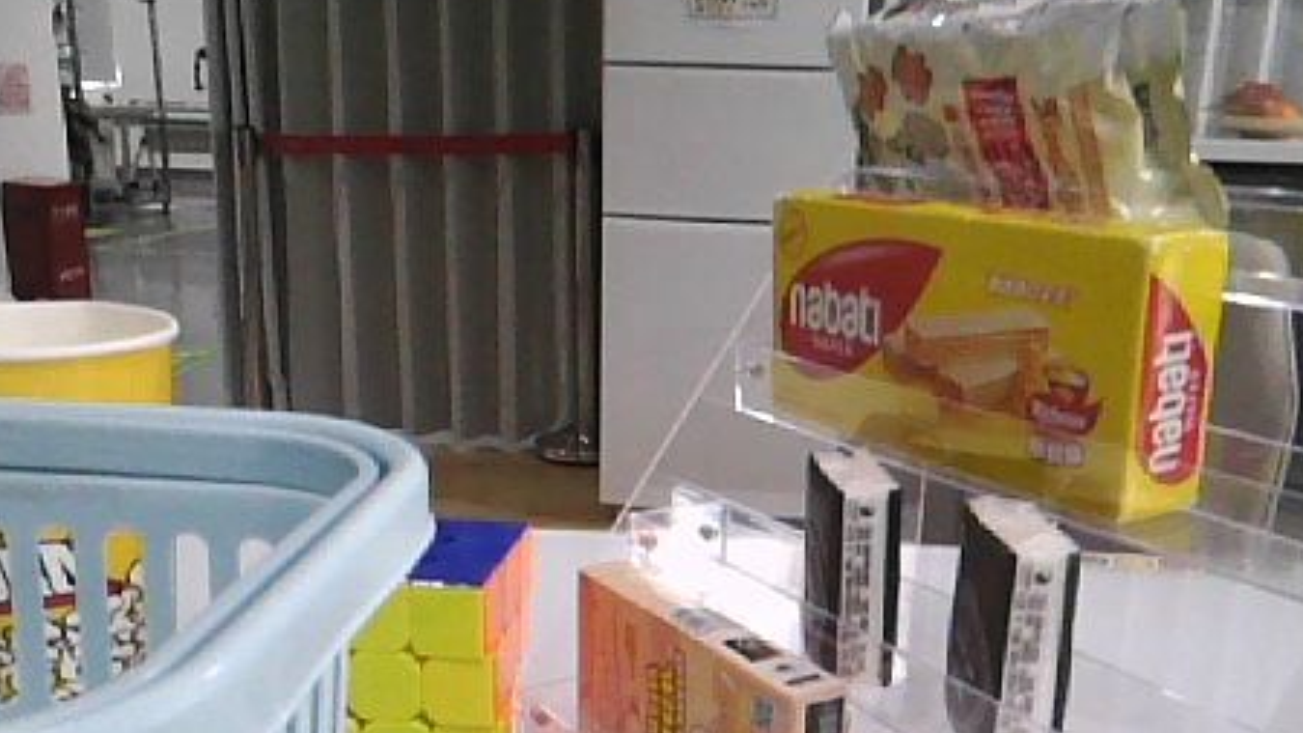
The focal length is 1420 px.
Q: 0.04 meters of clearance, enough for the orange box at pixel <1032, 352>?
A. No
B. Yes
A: A.
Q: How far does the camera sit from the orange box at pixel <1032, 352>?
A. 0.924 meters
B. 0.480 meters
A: B.
